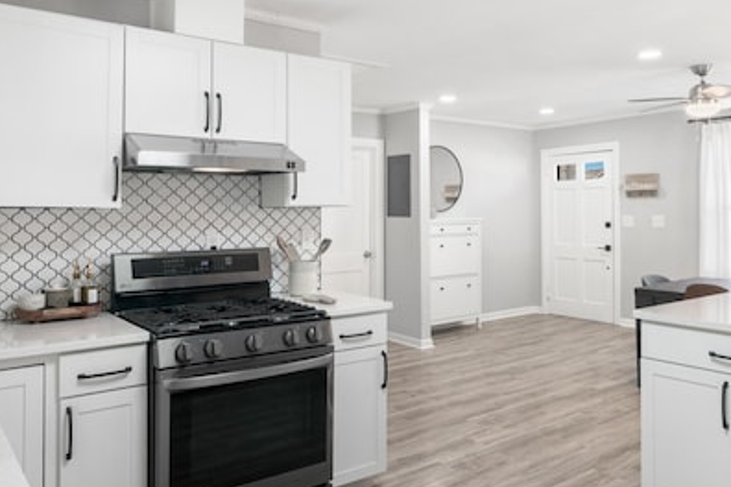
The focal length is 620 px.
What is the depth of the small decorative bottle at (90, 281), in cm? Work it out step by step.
Opposite edges: (89, 263), (89, 305)
True size ≈ 18.3 cm
Apparent size = 305 − 263 = 42 px
Depth = focal length × true size / apparent size = 620 × 18.3 / 42 = 270.1 cm
